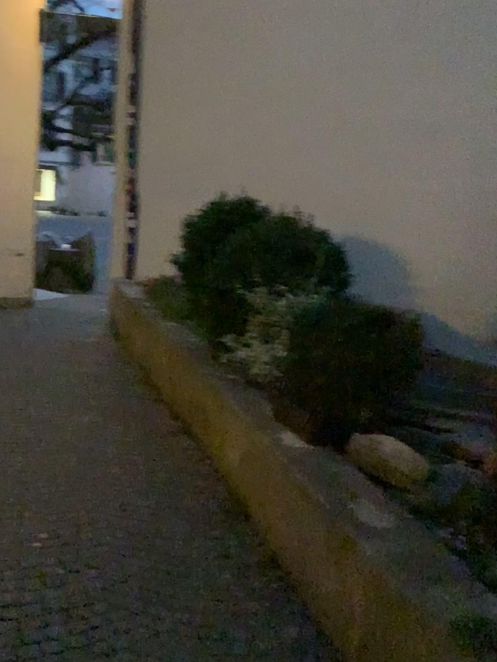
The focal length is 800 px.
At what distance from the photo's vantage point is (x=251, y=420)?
3.80m

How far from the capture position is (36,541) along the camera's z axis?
329 cm

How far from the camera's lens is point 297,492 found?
10.1 feet

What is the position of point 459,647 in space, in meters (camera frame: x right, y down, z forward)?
(0.50, 0.75, 1.96)

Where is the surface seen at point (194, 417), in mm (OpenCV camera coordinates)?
(-294, 470, 4410)

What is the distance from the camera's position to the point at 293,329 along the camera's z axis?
13.1ft

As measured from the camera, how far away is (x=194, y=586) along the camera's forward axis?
298 centimetres

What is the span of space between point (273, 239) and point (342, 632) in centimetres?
286

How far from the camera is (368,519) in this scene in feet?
8.69

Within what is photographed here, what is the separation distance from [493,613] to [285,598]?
1166 mm

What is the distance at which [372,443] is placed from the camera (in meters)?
3.24

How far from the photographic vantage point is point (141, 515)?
11.9 ft

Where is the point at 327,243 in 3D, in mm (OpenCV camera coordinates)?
(487, -545, 4981)

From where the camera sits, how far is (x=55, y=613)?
274 cm
